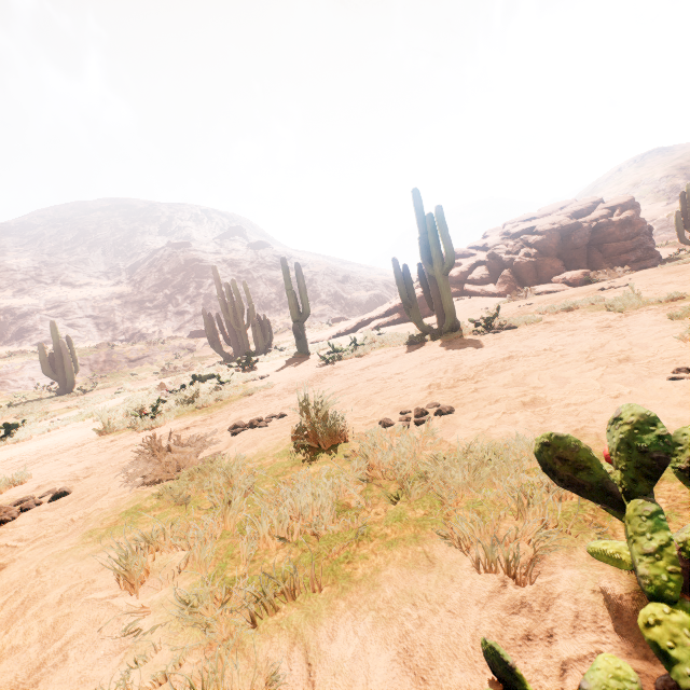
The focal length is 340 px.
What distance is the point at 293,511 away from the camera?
6.21ft

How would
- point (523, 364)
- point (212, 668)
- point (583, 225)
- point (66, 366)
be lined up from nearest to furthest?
point (212, 668) < point (523, 364) < point (583, 225) < point (66, 366)

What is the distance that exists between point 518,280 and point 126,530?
19092mm

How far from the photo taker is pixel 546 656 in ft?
3.11

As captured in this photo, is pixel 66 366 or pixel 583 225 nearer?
pixel 583 225

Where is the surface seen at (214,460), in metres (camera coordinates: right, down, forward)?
(-1.08, 0.96, 2.86)

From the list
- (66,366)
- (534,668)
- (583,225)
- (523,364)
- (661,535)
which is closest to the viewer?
(661,535)

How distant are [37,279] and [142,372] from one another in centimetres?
5154

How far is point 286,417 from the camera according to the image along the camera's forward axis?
13.9 feet

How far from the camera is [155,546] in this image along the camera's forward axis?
6.06 ft

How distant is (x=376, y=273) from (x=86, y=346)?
52098 millimetres

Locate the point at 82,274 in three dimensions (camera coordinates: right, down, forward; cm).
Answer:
(-4782, -1286, 6284)

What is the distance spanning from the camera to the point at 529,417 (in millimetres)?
2578

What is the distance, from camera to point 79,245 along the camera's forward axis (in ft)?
231

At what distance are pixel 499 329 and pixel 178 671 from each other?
762 cm

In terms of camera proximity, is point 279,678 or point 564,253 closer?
point 279,678

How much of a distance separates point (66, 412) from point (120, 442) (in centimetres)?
841

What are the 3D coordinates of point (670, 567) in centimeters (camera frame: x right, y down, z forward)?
(71, 48, 75)

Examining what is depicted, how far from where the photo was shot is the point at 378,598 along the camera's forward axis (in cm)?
126

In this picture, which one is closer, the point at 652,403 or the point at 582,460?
the point at 582,460

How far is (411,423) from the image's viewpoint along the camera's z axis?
10.2 ft

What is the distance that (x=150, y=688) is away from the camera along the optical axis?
1118mm

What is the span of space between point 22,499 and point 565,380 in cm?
535
